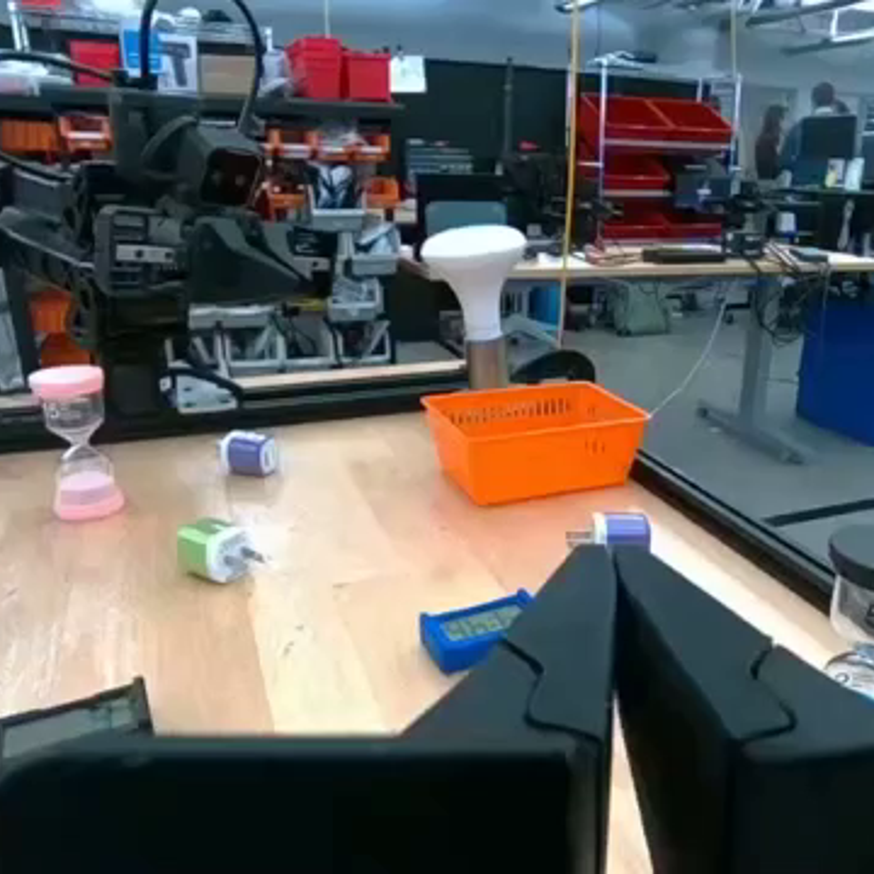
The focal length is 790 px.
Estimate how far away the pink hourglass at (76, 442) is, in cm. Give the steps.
Actual size ≈ 10.2 cm
Edges: (65, 368), (89, 519)
Size in the image = √((89 − 65)² + (519 − 368)²) = 153 px
Distance from the camera = focal length × actual size / size in the image = 790 × 10.2 / 153 = 52.7 cm
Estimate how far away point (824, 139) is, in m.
3.99
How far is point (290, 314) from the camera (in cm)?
232.1
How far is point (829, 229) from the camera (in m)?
3.45
